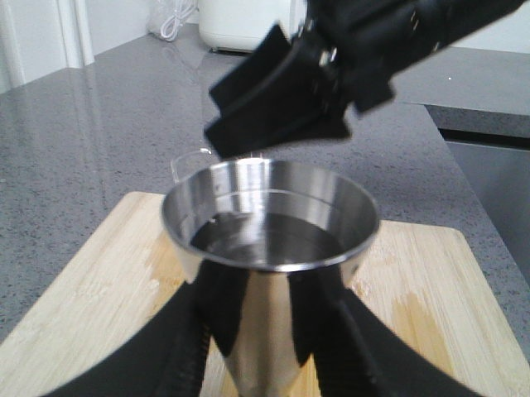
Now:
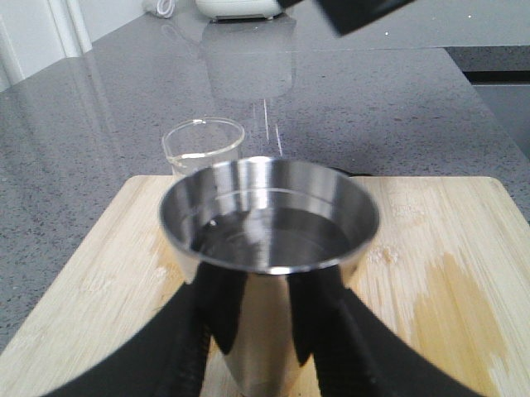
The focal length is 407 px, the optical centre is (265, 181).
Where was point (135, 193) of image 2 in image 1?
[132, 207]
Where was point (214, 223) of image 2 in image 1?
moved
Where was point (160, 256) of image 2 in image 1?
[154, 269]
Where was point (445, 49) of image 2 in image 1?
[425, 106]
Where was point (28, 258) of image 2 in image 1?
[24, 259]
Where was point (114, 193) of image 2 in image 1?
[110, 205]
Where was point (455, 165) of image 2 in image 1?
[425, 214]
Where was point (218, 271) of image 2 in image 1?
on the gripper
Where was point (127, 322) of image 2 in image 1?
[121, 327]
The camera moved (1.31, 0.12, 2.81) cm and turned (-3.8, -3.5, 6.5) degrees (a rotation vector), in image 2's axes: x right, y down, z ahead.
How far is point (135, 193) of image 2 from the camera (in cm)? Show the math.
Match in image 1: (132, 207)
Lens distortion: small
Without the rotation = (132, 207) rotated by (3.8, 3.5, -6.5) degrees = (162, 193)
Parallax in x = 162 - 135 = 27 px
Pixels from centre = 162 - 265 = -103 px
Depth = (focal length · move right - pixels from centre · move ahead) / parallax = (407 · 1.31 - (-103) · 2.81) / 27 = (533.17 - (-289.43)) / 27 = 822.6 / 27 = 30.5 cm
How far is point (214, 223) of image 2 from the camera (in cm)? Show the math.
Match in image 1: it moved, so can't triangulate
Depth ≈ 10.6 cm
